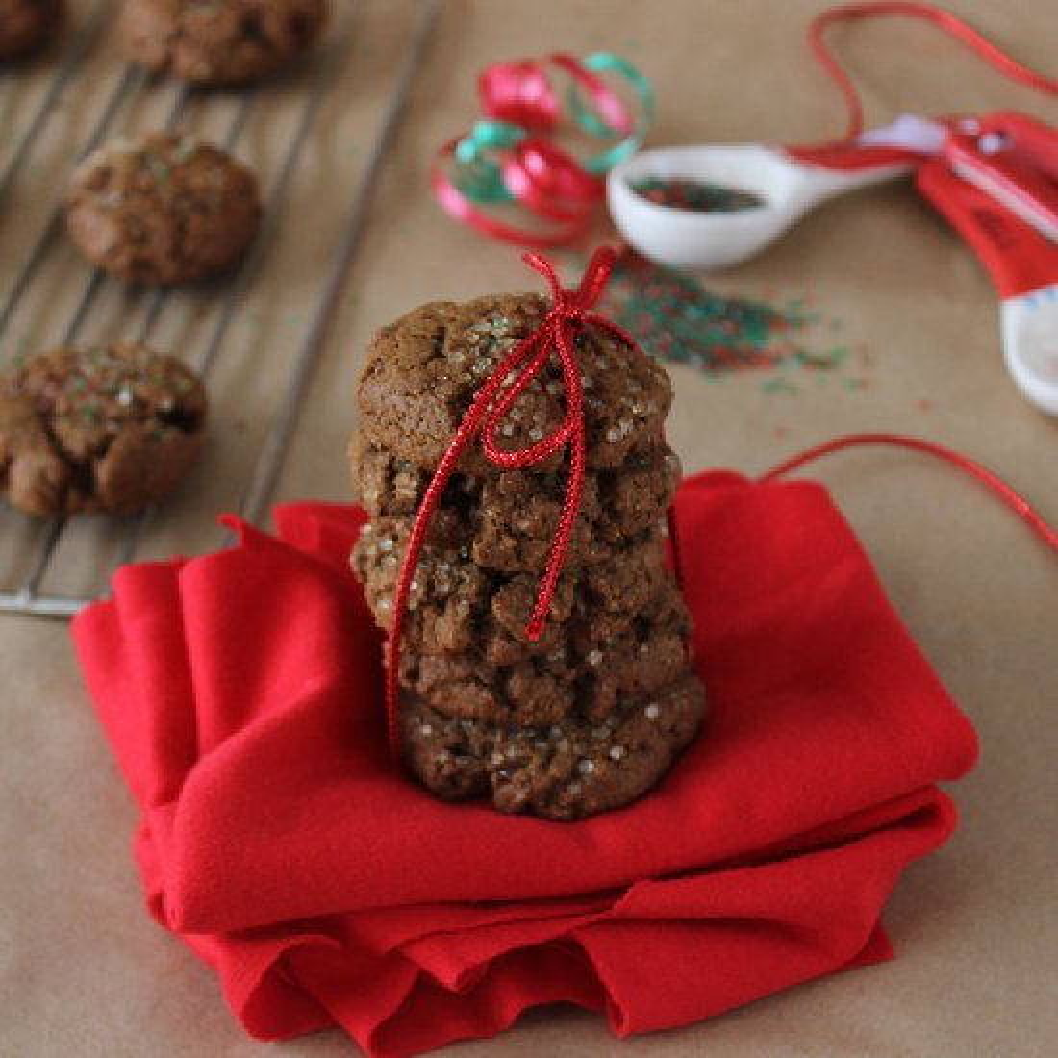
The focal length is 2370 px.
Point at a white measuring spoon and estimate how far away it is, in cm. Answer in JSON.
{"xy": [737, 174], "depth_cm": 64.9}
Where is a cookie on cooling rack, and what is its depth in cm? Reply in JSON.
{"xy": [162, 208], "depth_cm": 61.9}
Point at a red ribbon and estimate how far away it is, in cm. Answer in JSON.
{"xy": [522, 458], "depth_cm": 43.1}
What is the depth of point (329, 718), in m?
0.478
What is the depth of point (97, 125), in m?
0.694
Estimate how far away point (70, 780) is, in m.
0.515
